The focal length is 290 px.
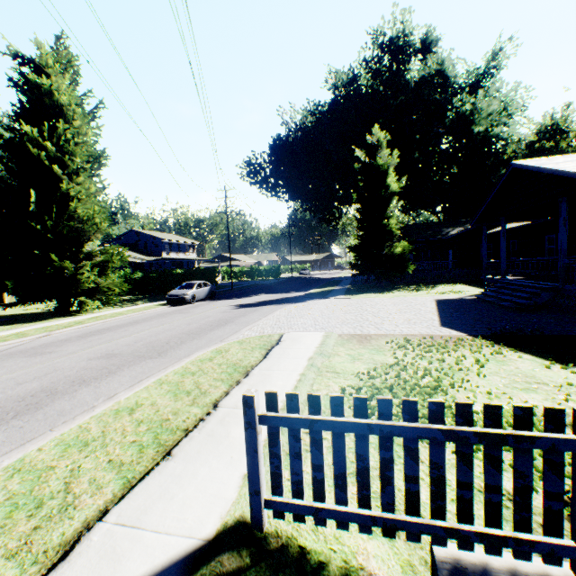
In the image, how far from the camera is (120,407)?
5.09m

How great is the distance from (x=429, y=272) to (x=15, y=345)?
3053cm

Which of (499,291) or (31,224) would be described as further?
(31,224)

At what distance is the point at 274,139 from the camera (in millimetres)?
47781

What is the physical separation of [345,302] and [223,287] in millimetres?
25702

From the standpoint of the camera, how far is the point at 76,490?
3148mm

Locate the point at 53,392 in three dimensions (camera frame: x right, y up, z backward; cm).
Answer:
(-504, -225, -619)

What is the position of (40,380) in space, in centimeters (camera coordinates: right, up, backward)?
(-600, -224, -700)

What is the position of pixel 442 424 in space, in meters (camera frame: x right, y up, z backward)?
(1.22, -1.07, -2.27)

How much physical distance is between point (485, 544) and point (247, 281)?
54.3m

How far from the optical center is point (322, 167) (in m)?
45.5

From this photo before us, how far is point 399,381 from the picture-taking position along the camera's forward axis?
18.9 ft

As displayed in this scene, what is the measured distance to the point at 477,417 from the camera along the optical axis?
15.1 feet

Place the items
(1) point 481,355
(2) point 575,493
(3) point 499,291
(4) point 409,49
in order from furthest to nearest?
(4) point 409,49, (3) point 499,291, (1) point 481,355, (2) point 575,493

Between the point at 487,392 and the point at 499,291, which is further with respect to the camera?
the point at 499,291

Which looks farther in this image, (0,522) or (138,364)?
(138,364)

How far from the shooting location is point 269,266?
6088 centimetres

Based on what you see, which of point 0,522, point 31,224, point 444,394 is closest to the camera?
point 0,522

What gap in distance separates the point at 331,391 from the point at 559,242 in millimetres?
12196

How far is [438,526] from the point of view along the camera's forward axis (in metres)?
2.30

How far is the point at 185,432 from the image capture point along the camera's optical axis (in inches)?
165

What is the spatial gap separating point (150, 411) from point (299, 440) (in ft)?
11.2

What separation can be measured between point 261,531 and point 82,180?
23.6 m
